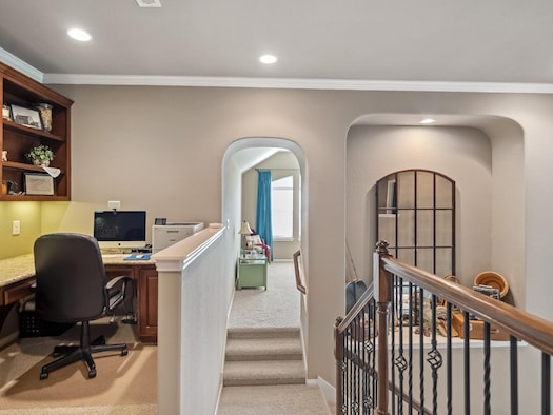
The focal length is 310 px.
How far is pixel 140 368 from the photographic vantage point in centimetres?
250

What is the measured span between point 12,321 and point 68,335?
520 millimetres

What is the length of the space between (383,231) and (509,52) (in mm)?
2222

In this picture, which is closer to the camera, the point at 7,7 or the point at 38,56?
the point at 7,7

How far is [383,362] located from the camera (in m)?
1.41

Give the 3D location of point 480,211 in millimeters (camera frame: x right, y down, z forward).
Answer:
(2645, 47, 4057)

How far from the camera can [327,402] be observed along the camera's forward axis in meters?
2.99

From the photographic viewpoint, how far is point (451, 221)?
4.10 metres

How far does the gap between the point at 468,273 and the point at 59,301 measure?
4481 mm

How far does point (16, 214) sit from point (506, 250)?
17.4ft

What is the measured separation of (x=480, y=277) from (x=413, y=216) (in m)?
1.06

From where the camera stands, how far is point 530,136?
3.38 metres

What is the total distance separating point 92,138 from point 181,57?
1304 mm

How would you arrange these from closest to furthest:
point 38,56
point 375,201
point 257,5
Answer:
point 257,5 → point 38,56 → point 375,201

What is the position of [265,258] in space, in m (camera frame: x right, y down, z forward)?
(-0.19, 0.88, 5.25)

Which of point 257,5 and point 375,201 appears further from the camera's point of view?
point 375,201

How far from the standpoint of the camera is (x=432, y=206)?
13.4 feet

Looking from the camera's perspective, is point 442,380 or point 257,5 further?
point 442,380

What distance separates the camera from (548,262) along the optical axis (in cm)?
339

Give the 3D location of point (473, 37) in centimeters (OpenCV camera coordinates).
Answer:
(150, -130, 238)

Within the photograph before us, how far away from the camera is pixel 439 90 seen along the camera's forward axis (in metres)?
3.29

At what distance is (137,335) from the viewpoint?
304 centimetres

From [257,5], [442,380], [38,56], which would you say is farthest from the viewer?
[442,380]
